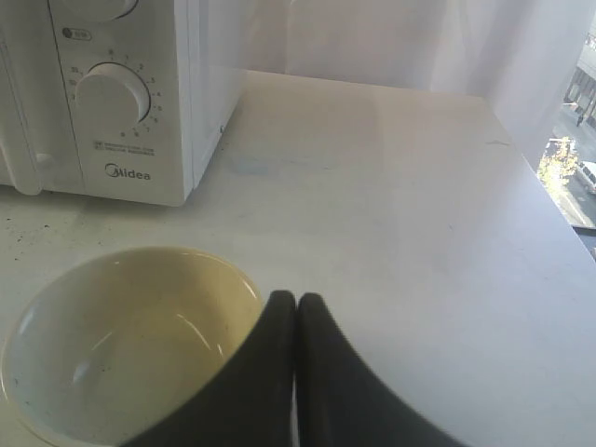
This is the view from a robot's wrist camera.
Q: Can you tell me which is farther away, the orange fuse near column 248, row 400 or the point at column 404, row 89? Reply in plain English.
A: I don't see the orange fuse anywhere in the frame.
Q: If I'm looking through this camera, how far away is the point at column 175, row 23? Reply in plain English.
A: 0.30 m or so.
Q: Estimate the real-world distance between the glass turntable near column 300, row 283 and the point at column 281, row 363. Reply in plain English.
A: No glass turntable in view, so I can't say.
